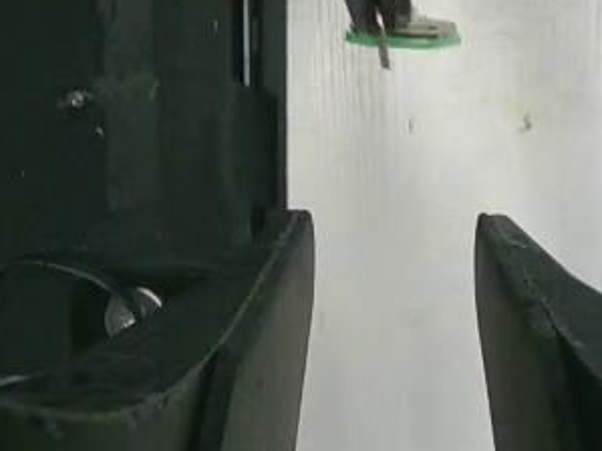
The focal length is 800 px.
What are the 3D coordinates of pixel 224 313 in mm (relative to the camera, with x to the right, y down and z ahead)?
(-9, 10, 99)

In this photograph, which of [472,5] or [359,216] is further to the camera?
[359,216]

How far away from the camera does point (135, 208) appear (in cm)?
38.3

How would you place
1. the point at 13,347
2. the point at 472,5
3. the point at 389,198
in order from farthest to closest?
the point at 13,347 > the point at 389,198 > the point at 472,5

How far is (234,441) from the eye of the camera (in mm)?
87

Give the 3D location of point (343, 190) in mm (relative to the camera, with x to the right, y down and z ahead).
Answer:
(19, -16, 355)

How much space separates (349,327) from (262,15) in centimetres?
14.6

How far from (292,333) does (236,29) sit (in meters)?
0.255

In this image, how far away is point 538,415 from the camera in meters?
0.084

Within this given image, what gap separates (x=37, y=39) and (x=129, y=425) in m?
0.362

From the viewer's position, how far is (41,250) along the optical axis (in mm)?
399

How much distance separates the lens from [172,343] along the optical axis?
9.0cm

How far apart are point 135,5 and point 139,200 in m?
0.090

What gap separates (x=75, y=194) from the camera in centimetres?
39.0

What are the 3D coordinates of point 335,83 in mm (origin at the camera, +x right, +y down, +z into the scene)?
(15, -63, 349)

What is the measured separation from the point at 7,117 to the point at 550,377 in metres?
0.363

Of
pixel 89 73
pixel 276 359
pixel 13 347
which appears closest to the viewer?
pixel 276 359

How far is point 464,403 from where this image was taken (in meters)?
0.354

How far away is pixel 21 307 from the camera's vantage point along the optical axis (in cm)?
40.4

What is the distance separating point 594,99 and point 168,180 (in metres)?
0.196

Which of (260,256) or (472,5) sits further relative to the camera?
(472,5)

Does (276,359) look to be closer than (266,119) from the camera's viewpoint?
Yes

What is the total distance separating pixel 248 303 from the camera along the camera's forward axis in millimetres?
103
